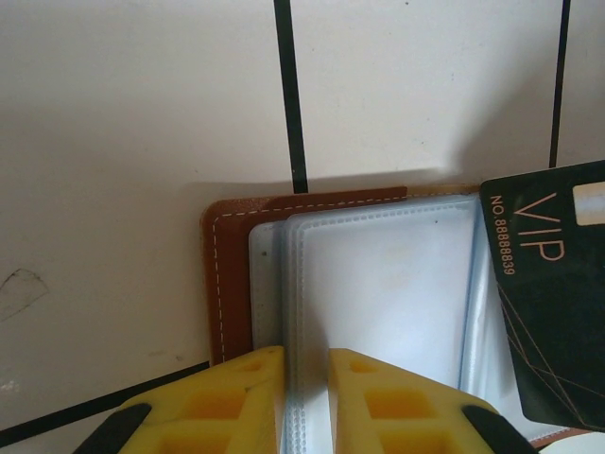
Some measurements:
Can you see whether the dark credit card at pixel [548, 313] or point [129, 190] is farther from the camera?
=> dark credit card at pixel [548, 313]
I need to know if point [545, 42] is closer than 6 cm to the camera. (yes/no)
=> No
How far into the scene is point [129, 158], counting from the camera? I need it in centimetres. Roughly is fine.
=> 8
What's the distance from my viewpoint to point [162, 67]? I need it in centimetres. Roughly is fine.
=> 8
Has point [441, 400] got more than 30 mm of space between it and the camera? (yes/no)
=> Yes
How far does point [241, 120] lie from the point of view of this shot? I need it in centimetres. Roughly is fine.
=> 8
